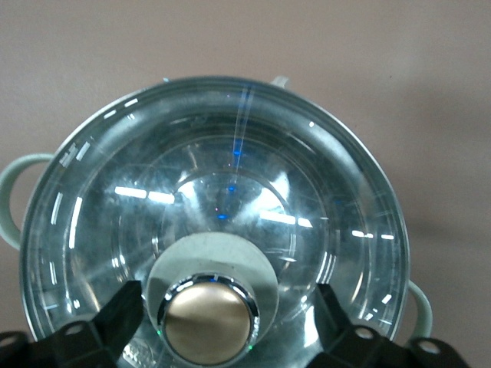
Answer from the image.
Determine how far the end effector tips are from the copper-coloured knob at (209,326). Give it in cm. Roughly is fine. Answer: About 3 cm straight-line.
